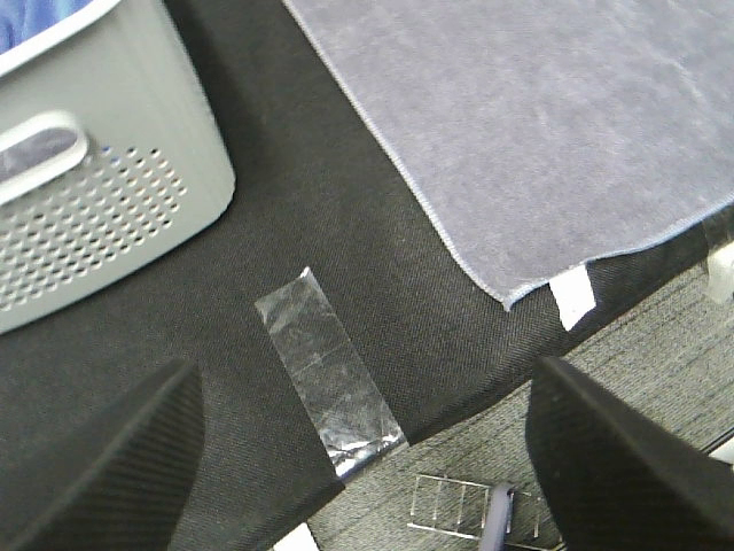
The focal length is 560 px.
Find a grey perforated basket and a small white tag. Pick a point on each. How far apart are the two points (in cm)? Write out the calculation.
Grey perforated basket: at (149, 180), depth: about 34.5 cm
Small white tag: at (571, 289), depth: about 36.6 cm
Gap in the image plane: about 27.2 cm
Depth gap = 36.6 - 34.5 = 2.1 cm
Distance = sqrt(gap in the image plane^2 + depth gap^2) = sqrt(27.2^2 + 2.1^2) = 27.3 cm
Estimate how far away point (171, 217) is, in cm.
38.1
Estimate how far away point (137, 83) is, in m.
0.292
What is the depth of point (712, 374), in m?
1.015
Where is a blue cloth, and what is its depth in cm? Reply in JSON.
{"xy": [18, 28], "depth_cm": 44.1}
